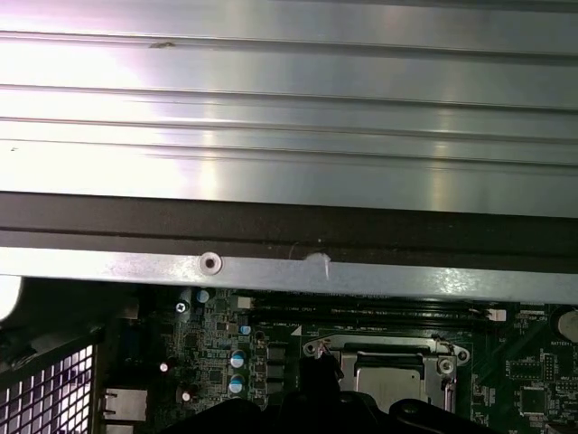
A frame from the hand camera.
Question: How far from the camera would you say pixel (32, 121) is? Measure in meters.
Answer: 0.247 m

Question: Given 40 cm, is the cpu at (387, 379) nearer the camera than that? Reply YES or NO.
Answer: YES

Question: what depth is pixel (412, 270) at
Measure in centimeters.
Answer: 7.6 cm

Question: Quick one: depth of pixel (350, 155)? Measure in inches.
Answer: 9.5 in

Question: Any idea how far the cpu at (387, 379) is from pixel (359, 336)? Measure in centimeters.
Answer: 2.9 cm

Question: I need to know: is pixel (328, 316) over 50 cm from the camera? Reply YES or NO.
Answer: NO

